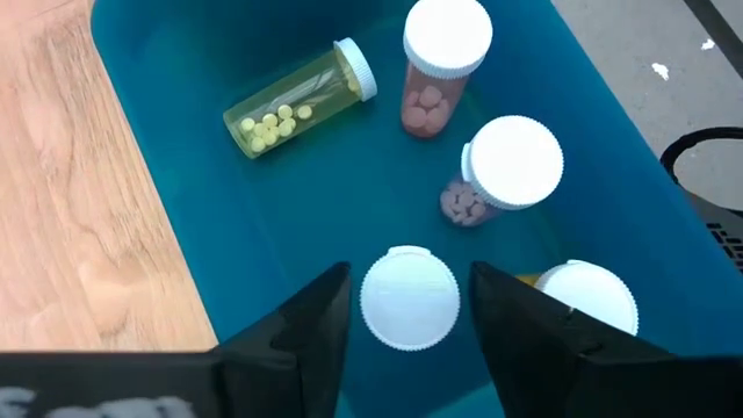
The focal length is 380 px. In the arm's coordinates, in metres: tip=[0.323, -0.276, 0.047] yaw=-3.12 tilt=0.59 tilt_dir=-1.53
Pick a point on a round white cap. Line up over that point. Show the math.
Round white cap: at (409, 288)
Spot straight below the gripper: (408, 274)
Offset right in the image ≈ -0.001 m
Offset up in the image ≈ -0.004 m
Image right, in the arm's axes = (cos(yaw), sin(yaw)) = (cos(-3.12), sin(-3.12)) = (-1.000, -0.022)
Image up, in the arm's axes = (-sin(yaw), cos(yaw)) = (0.022, -1.000)
Move = offset right × image right + offset up × image up = -0.001 × (-1.000, -0.022) + (-0.004) × (0.022, -1.000) = (0.001, 0.004) m
Goal = tip + move = (0.323, -0.276) + (0.001, 0.004) = (0.324, -0.272) m
Distance to move = √(0.001² + 0.004²) = 0.004 m
Lined up to begin with (within 0.02 m)? 0.004 < 0.02, so yes
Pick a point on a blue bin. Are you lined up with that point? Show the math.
Blue bin: at (305, 208)
Spot straight below the gripper: (408, 274)
Offset right in the image ≈ -0.041 m
Offset up in the image ≈ 0.032 m
Image right, in the arm's axes = (cos(yaw), sin(yaw)) = (cos(-3.12), sin(-3.12)) = (-1.000, -0.022)
Image up, in the arm's axes = (-sin(yaw), cos(yaw)) = (0.022, -1.000)
Move = offset right × image right + offset up × image up = -0.041 × (-1.000, -0.022) + 0.032 × (0.022, -1.000) = (0.042, -0.031) m
Goal = tip + move = (0.323, -0.276) + (0.042, -0.031) = (0.365, -0.307) m
Distance to move = √(0.042² + (-0.031)²) = 0.052 m
Lined up (within 0.02 m)? 0.052 ≥ 0.02, so no
